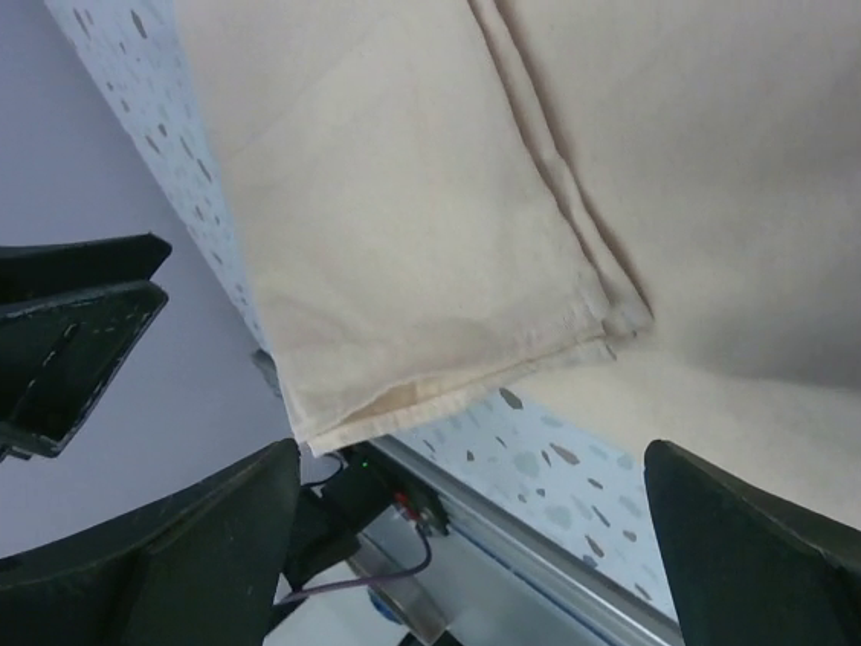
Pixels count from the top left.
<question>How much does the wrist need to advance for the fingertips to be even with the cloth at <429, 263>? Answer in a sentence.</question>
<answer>The axial distance from the jaws to the cloth at <429, 263> is 81 mm.</answer>
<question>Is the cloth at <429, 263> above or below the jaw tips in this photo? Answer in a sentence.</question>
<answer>In the photo, the cloth at <429, 263> is above the jaw tips.</answer>
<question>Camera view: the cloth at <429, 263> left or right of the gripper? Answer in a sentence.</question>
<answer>Relative to my fingers, the cloth at <429, 263> is on my left.</answer>
